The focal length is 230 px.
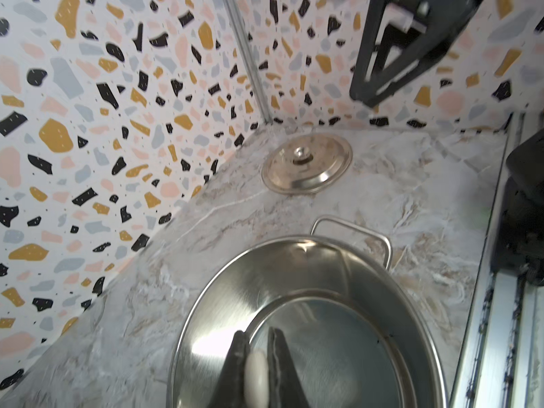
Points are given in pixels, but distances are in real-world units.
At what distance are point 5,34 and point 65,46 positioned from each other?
0.283ft

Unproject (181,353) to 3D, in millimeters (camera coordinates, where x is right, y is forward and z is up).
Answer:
(-108, 260, -165)

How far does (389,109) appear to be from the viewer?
2.317 ft

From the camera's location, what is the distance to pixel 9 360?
1.561 ft

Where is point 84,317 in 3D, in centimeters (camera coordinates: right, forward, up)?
(-47.4, 54.2, -26.6)

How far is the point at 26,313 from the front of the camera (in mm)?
489

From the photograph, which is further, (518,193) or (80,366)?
(80,366)

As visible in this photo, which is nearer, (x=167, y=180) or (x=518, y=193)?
(x=518, y=193)

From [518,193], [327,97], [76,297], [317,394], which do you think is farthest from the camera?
[327,97]

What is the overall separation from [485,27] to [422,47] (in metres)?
0.536

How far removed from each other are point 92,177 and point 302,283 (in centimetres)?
55.5

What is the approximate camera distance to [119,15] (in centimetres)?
53.5

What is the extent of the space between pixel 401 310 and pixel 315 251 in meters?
0.110

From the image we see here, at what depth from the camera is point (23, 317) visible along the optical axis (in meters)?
0.486

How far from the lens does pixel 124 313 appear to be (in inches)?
20.18

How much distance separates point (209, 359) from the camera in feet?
1.003

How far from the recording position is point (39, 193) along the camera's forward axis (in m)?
0.475

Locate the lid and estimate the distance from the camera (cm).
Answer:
(306, 169), 63.9 cm
